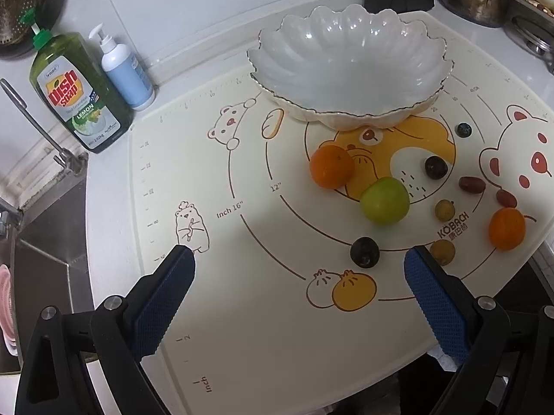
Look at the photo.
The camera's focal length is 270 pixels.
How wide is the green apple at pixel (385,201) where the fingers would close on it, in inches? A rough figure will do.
2 in.
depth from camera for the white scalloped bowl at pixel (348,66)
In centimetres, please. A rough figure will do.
39 cm.
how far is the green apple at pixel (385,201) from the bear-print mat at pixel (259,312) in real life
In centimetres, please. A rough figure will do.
16 cm.
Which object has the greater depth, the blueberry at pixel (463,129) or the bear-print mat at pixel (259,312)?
The blueberry.
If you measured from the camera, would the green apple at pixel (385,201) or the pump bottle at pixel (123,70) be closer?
The green apple.
